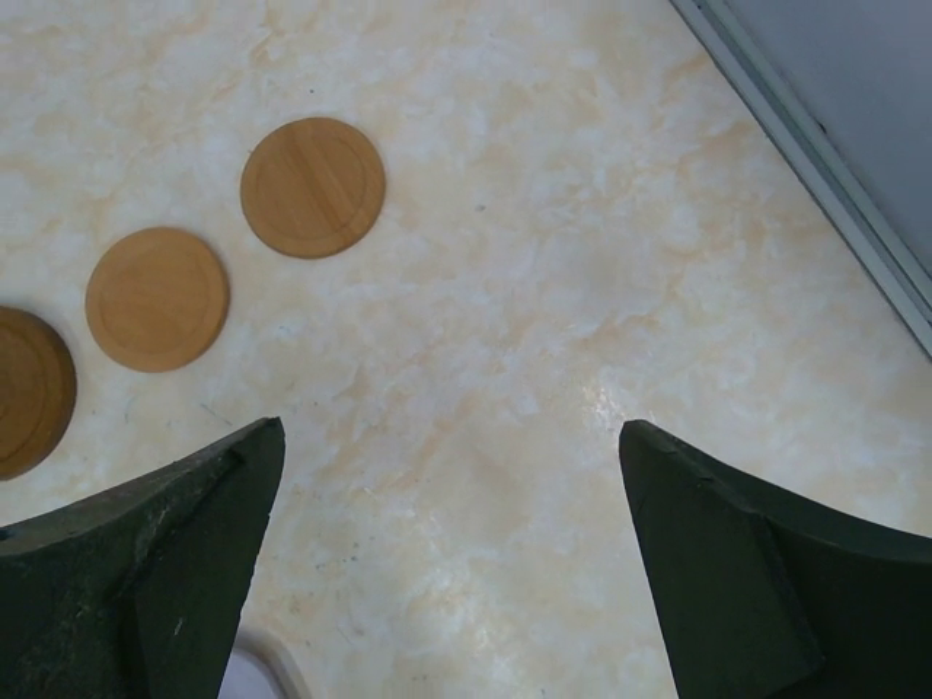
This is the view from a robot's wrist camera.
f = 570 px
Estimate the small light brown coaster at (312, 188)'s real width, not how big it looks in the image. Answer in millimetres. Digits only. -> 91
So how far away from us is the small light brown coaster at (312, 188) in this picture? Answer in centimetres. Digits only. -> 34.7
